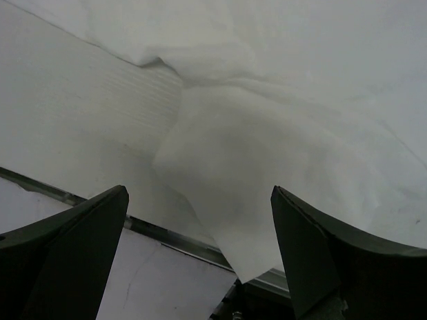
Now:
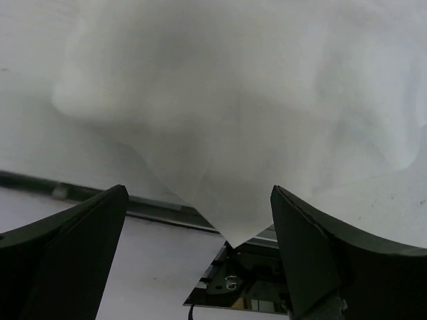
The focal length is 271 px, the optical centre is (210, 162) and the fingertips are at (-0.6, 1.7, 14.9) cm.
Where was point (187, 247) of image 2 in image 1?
[207, 281]
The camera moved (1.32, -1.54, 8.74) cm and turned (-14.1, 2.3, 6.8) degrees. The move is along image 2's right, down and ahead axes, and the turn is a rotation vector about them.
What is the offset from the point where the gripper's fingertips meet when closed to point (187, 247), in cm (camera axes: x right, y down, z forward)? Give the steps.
Match in image 1: (207, 281)
Lens distortion: small
Corrected for the turn = (207, 281) rotated by (14.1, -2.3, -6.8) degrees = (206, 208)
Shift in y = 208 − 247 = -39 px
Pixels from centre = 208 − 162 = 46 px
Depth = (focal length × move down − pixels from centre × move ahead) ÷ shift = (271 × (-1.54) − 46 × 8.74) ÷ (-39) = (-417.34 − 402.04) ÷ (-39) = -819.38 ÷ (-39) = 21.0 cm
Right of the camera = (x − centre x) × depth ÷ focal length = (187 − 210) × 21.0 ÷ 271 = -1.8 cm
Down from the camera = (y − centre y) × depth ÷ focal length = (247 − 162) × 21.0 ÷ 271 = 6.6 cm
Offset = (right, down, depth) − fingertips = (-1.8, 6.6, 21.0) − (-0.6, 1.7, 14.9) = (-1.2, 4.9, 6.1) cm
Between the fingers? no
